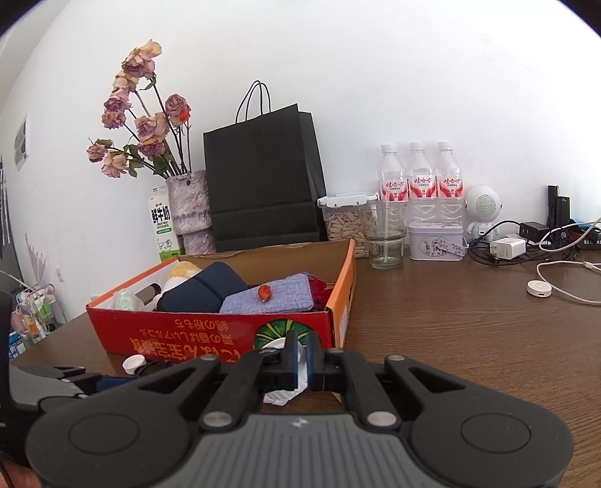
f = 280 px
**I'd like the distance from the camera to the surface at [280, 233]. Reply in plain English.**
The camera is 0.582 m from the surface at [280, 233].

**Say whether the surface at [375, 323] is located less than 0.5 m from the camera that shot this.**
Yes

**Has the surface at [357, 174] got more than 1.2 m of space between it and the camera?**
No

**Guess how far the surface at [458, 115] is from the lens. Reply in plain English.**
Around 0.478 m.

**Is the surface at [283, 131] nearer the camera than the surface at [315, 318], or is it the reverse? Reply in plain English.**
Pretty sure it's the surface at [315, 318].

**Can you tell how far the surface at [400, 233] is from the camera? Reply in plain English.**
Roughly 0.470 m from the viewpoint.

